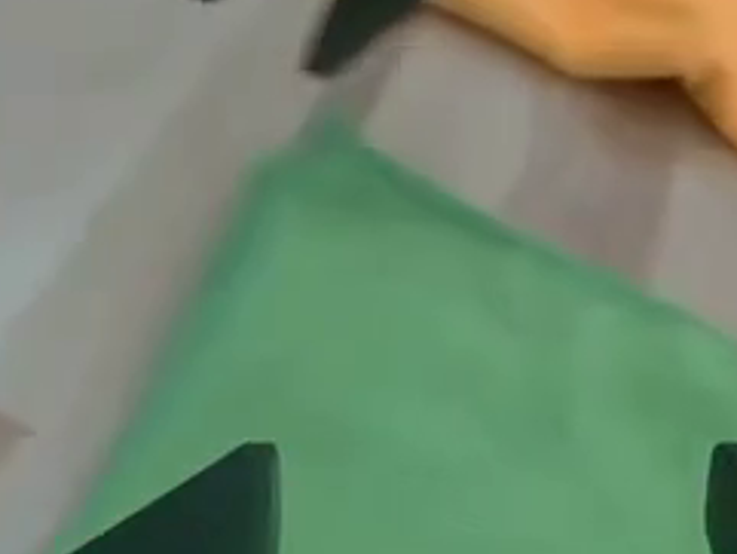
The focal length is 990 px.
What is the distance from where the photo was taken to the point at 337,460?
8.46 inches

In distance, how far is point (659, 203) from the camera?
0.991ft

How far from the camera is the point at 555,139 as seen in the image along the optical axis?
0.305 meters

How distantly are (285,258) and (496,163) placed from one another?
0.080 meters

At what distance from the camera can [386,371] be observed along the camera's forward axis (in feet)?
0.764

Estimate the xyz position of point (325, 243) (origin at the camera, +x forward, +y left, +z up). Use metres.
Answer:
(0.250, 0.011, 0.008)

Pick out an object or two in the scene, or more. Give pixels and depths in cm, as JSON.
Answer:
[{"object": "green cloth", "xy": [487, 515], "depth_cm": 21.8}]

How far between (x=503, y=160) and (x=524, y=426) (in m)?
0.091

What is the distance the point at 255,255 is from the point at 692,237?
0.139m

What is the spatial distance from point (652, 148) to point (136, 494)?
201 mm

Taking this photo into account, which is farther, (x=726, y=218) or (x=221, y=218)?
(x=726, y=218)

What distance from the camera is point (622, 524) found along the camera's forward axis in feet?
0.746

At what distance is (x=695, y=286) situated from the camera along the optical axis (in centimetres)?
28.7

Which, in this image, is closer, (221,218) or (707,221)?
(221,218)

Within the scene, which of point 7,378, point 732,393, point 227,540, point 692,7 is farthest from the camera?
point 692,7

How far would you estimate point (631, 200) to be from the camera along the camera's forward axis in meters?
0.300

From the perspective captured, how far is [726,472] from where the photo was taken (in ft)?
0.325

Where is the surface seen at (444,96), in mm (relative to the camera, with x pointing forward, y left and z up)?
(300, -23, 54)
